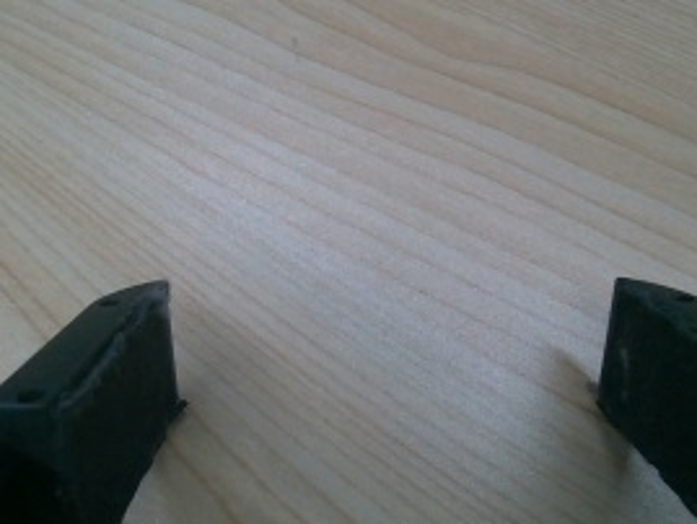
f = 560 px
distance camera to the spot at pixel (431, 24): 0.161m
distance camera to the spot at pixel (37, 309): 0.113m
distance camera to the spot at pixel (436, 470): 0.100m
distance camera to the spot at pixel (278, 151): 0.136m
distance camera to the spot at pixel (1, 107): 0.140m
